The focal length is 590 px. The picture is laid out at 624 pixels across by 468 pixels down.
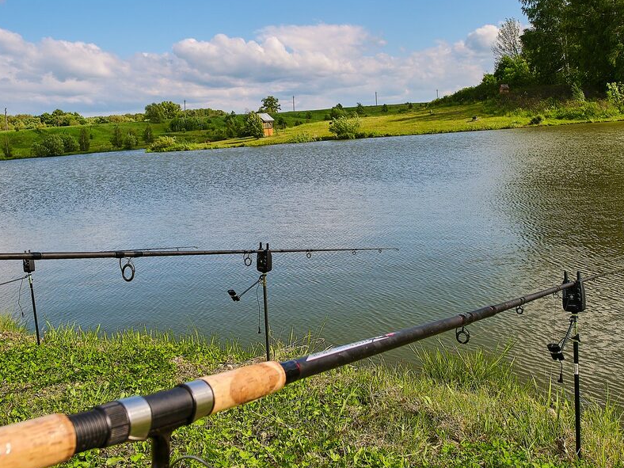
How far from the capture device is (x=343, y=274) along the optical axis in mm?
13922

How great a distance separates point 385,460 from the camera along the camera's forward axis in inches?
209

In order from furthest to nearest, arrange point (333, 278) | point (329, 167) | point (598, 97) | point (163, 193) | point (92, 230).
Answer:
point (598, 97), point (329, 167), point (163, 193), point (92, 230), point (333, 278)

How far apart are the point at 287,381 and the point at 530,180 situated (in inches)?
1060

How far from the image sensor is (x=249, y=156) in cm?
6426

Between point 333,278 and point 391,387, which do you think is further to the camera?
point 333,278

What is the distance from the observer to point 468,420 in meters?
6.41

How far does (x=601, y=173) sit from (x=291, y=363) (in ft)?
93.3

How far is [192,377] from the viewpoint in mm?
7708

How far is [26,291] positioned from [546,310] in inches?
461

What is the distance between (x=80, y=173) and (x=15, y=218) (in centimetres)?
3249

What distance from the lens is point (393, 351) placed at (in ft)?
30.7

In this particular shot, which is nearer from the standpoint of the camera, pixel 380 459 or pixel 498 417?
pixel 380 459

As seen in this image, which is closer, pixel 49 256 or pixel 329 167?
pixel 49 256

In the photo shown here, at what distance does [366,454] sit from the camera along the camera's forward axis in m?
5.42

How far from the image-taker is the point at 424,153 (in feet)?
154

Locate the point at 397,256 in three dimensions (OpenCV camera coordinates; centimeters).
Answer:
(205, 52, 1524)

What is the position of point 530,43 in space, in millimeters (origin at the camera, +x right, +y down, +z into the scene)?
(28628, -25717, 81336)

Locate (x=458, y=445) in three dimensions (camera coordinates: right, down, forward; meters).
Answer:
(1.31, 1.93, 5.76)

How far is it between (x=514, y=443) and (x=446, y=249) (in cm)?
1004

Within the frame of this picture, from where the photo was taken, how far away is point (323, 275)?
13.9m

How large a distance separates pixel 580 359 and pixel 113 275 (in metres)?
11.1

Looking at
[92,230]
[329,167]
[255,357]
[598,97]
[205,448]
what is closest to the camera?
[205,448]
